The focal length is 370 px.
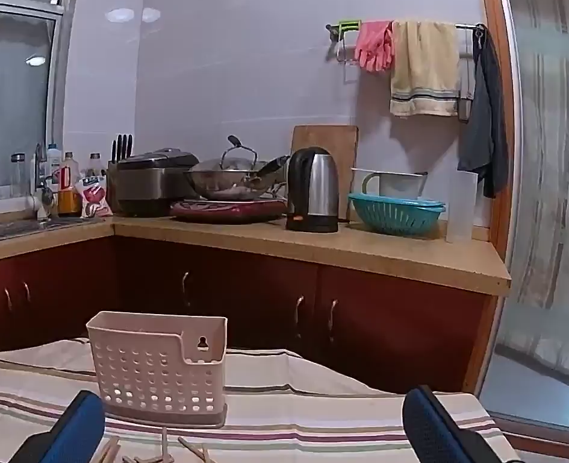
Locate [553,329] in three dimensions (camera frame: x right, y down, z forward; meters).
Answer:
(1.151, 0.350, 1.219)

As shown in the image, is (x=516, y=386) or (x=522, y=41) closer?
(x=522, y=41)

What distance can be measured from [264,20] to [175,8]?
1.907 feet

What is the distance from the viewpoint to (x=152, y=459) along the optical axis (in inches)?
14.40

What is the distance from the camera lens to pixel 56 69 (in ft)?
4.752

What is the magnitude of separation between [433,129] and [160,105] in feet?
4.234

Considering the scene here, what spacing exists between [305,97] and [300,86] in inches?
2.03

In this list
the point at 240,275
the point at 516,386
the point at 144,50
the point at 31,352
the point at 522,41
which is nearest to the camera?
the point at 31,352

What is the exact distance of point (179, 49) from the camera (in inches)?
64.90

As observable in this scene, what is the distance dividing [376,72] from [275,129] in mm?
487

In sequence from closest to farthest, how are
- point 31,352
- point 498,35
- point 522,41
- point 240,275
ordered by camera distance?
1. point 31,352
2. point 240,275
3. point 498,35
4. point 522,41

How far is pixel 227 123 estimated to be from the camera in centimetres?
156.3

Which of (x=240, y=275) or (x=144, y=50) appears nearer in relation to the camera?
(x=240, y=275)

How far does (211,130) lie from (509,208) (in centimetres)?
124.4

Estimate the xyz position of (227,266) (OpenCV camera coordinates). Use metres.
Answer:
(-0.144, 0.089, 0.932)

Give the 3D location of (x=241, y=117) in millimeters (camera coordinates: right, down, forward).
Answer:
(-173, -492, 1527)

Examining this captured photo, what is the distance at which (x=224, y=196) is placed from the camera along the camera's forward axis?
1.167 meters

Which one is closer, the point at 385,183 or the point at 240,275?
the point at 240,275

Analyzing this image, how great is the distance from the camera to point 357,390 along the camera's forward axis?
635mm

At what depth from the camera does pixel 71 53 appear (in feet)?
4.657

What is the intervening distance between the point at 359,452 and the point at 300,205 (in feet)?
2.224

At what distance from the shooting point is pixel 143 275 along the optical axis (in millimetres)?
1091

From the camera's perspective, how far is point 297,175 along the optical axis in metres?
0.974
